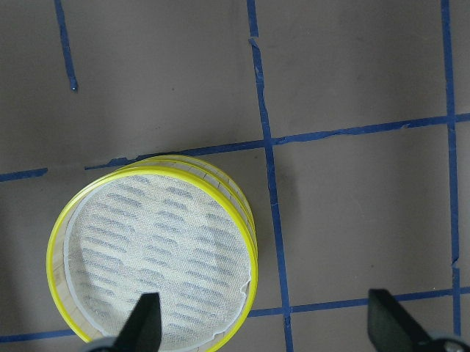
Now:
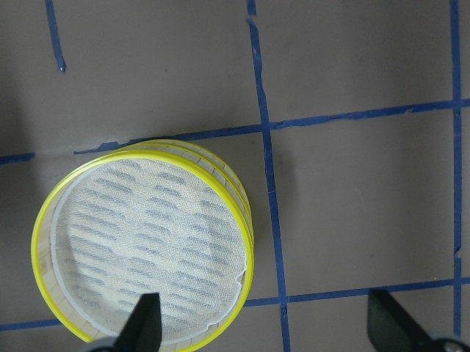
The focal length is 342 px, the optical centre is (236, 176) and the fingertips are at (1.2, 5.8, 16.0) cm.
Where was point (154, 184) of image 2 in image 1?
[162, 198]
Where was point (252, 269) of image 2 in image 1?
[256, 280]
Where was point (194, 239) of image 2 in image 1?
[201, 251]
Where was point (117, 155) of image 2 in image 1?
[128, 171]
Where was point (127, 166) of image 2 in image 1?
[137, 181]
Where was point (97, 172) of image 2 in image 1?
[108, 187]
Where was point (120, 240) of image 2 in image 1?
[129, 252]
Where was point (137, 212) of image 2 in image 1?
[146, 225]
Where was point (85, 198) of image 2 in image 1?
[97, 212]
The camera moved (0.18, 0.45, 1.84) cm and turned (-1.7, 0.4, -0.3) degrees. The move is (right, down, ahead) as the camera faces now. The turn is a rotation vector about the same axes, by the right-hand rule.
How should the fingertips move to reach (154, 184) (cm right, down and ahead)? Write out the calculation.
Same point in image 1: (162, 198)
Lens distortion: small
Without the rotation = (162, 198) rotated by (1.7, -0.4, 0.3) degrees = (160, 187)
Disparity in x = 160 - 154 = 6 px, too small to triangulate
Depth ≈ 35.3 cm
Right of the camera = (x - centre x) · depth / focal length = (154 - 236) · 35.3 / 342 = -8.5 cm
Down from the camera = (y - centre y) · depth / focal length = (184 - 176) · 35.3 / 342 = 0.8 cm
Offset = (right, down, depth) - fingertips = (-8.5, 0.8, 35.3) - (1.2, 5.8, 16.0) = (-9.7, -5.0, 19.3) cm
Between the fingers? no
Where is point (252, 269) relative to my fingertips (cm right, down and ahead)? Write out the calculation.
Same point in image 1: (256, 280)
Lens distortion: small
Without the rotation = (256, 280) rotated by (1.7, -0.4, 0.3) degrees = (253, 269)
Disparity in x = 253 - 252 = 1 px, too small to triangulate
Depth ≈ 33.3 cm
Right of the camera ≈ 1.5 cm
Down from the camera ≈ 9.2 cm
Offset = (right, down, depth) - fingertips = (1.5, 9.2, 33.3) - (1.2, 5.8, 16.0) = (0.3, 3.4, 17.3) cm
Between the fingers? no
